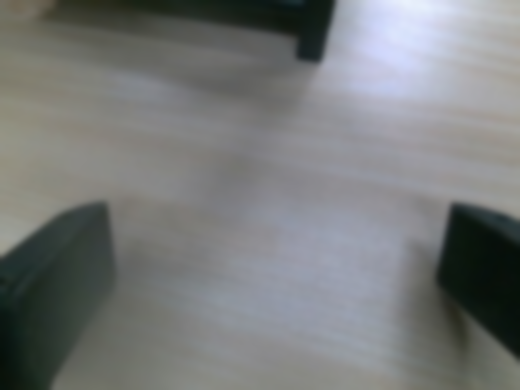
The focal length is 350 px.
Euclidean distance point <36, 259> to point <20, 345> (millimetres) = 14
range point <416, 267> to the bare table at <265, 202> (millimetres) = 50
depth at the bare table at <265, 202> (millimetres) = 116
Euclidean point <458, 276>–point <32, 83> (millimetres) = 158
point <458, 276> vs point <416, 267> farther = point <416, 267>
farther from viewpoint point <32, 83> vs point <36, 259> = point <32, 83>
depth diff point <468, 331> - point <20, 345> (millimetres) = 40
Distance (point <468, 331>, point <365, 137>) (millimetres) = 68
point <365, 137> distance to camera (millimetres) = 129
